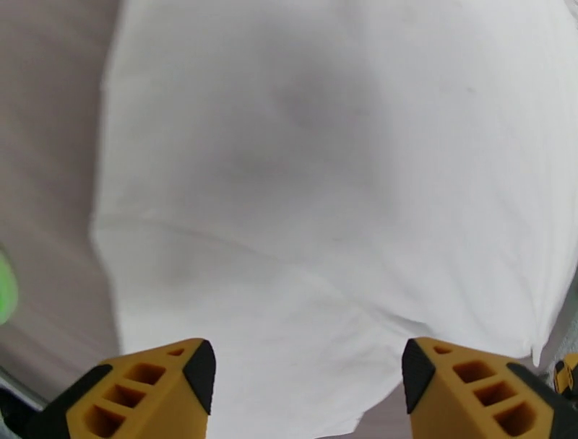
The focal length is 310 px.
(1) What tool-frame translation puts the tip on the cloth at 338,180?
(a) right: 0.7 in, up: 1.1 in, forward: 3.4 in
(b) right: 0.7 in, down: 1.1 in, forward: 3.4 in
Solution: a
